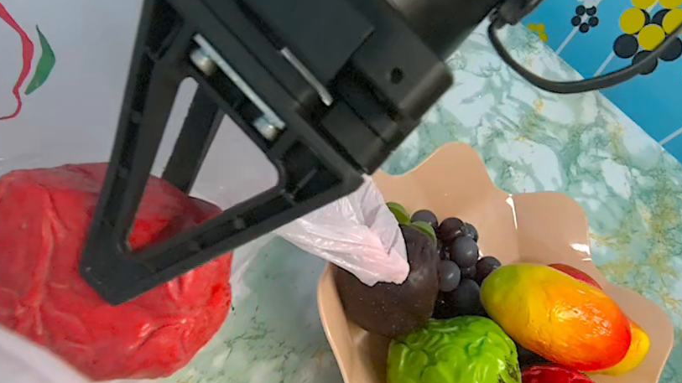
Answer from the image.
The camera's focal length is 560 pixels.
1. Pushing the peach-pink scalloped bowl @ column 530, row 226 from its left side in the image, would it travel toward the edge or the middle of the photo?
the edge
2. Hit the peach-pink scalloped bowl @ column 530, row 226 sideways toward the farthest side edge of the frame. Which way is that, right or left?
left
3. In a top-bottom mirrored copy of this photo, which side shows the mango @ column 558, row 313, left or right?
right
